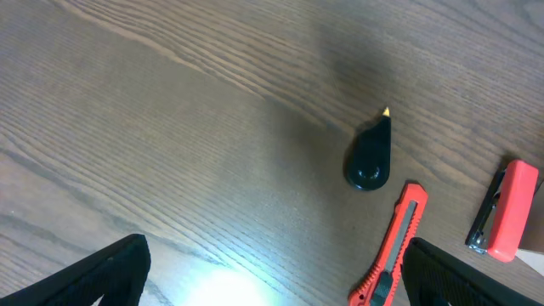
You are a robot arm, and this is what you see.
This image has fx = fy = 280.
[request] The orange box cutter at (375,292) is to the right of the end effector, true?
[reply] Yes
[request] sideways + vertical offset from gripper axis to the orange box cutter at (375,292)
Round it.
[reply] Right: 10 cm and down: 17 cm
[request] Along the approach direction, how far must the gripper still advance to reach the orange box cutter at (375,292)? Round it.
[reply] Approximately 11 cm
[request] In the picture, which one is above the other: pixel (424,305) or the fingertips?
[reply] The fingertips
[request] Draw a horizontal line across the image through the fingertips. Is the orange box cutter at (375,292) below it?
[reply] Yes
